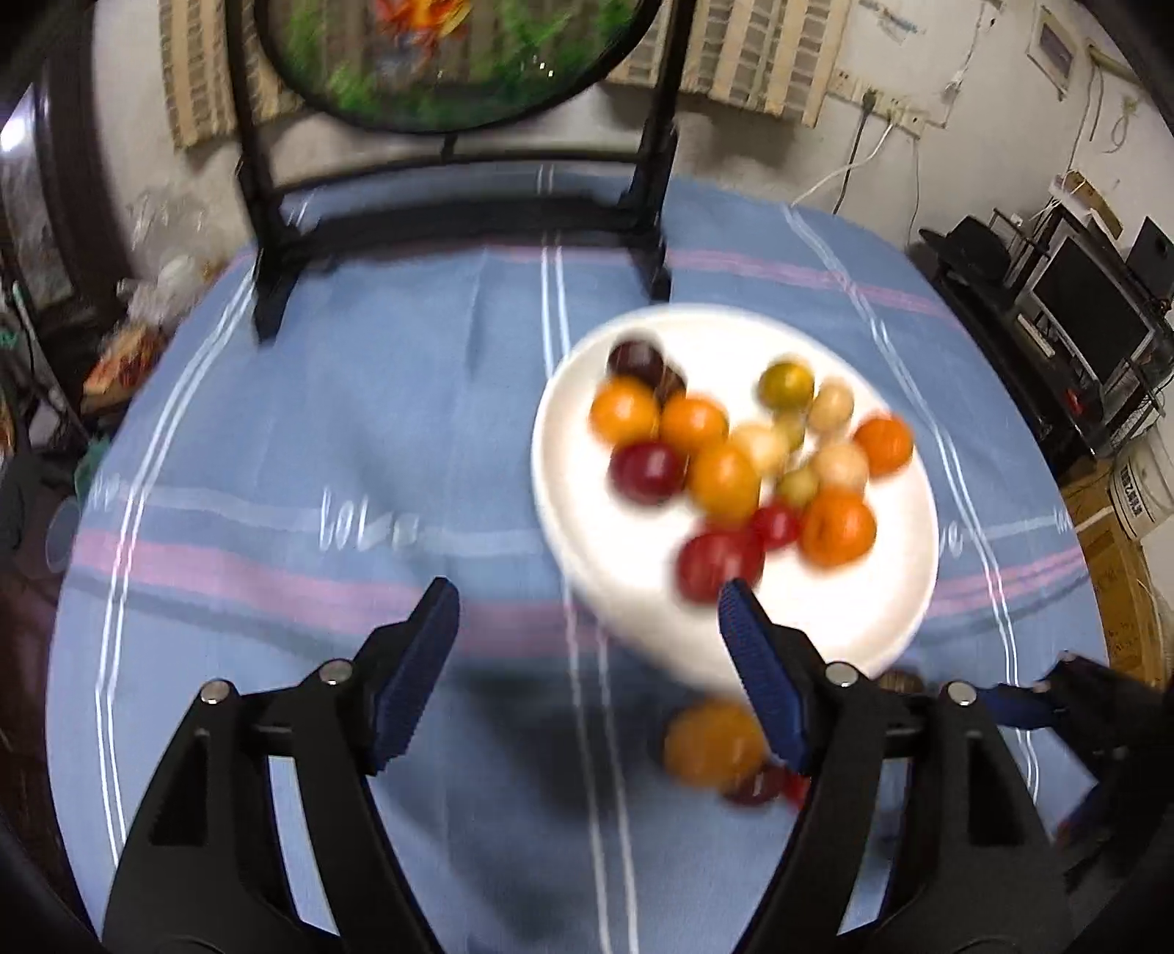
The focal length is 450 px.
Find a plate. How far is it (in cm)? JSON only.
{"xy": [613, 548], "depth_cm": 21.9}
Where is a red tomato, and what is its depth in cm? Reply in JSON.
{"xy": [776, 521], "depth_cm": 21.2}
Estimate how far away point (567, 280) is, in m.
0.360
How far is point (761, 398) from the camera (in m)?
0.280
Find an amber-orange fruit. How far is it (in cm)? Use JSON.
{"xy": [837, 521], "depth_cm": 20.1}
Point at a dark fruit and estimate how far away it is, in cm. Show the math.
Location: (646, 472)
Edges: (609, 477), (685, 468)
Apparent size = sqrt((685 - 609)^2 + (477 - 468)^2) = 77 px
Actual size: about 3.7 cm
Depth = focal length * actual size / apparent size = 450 * 3.7 / 77 = 21.6 cm
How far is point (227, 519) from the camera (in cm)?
20.1
